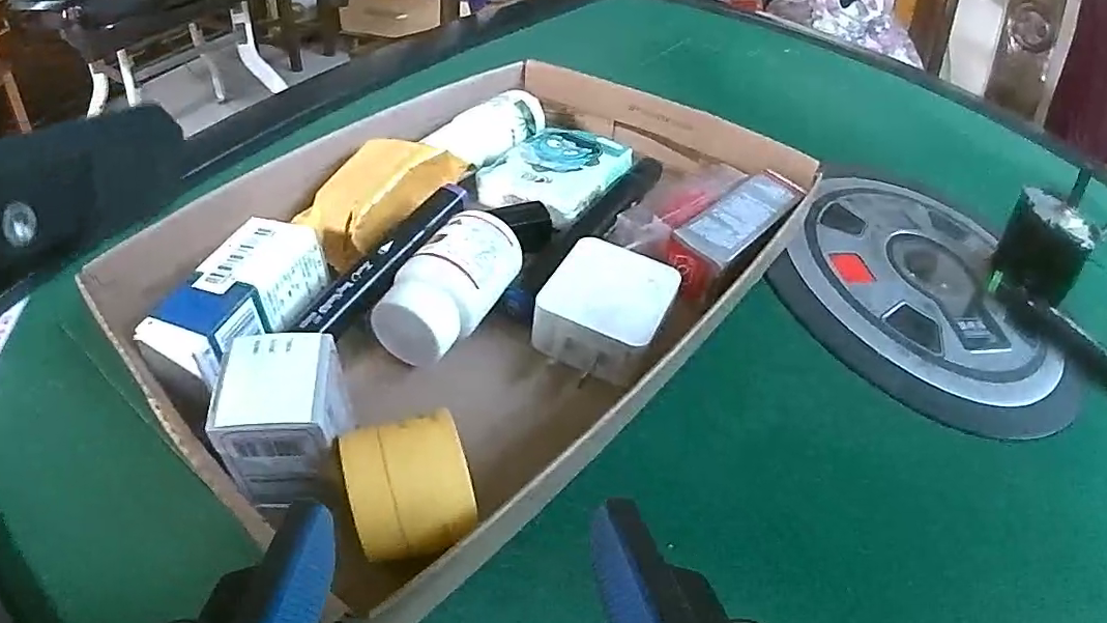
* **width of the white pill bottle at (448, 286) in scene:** 3.3 cm
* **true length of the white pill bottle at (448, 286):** 6.5 cm
